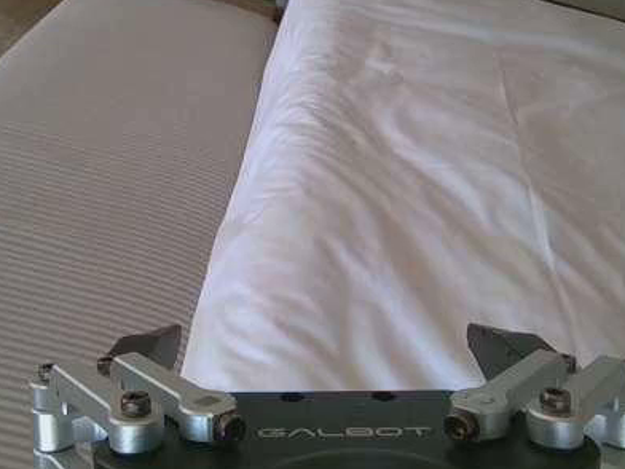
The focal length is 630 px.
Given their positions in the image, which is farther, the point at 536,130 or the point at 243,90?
the point at 243,90

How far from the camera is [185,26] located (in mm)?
1250

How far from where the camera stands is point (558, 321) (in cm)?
59.0

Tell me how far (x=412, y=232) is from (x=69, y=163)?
0.49 metres

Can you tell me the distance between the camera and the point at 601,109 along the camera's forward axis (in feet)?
3.20

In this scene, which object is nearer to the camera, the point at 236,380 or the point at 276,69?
the point at 236,380

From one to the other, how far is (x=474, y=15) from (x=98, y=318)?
0.87 m

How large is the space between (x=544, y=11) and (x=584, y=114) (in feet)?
1.43

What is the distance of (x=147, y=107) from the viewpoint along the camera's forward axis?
1003 mm

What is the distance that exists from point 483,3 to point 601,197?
586mm

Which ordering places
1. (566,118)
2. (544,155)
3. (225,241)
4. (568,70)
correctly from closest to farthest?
(225,241)
(544,155)
(566,118)
(568,70)

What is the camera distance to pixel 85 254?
0.74 metres

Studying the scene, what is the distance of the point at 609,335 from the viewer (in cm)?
59.3

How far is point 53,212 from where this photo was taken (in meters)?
0.78

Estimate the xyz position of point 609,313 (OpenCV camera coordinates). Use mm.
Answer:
(288, 76, 623)

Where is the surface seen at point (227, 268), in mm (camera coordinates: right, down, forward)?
(-86, 34, 636)

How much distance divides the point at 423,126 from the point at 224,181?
0.30 metres

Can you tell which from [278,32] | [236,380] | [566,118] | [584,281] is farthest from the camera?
[278,32]

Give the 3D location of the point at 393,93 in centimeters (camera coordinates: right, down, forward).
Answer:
(11.3, -19.9, 87.9)

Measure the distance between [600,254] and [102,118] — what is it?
71.5cm

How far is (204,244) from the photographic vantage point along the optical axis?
2.659ft

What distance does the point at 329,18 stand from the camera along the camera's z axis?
3.417 feet

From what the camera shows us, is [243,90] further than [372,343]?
Yes
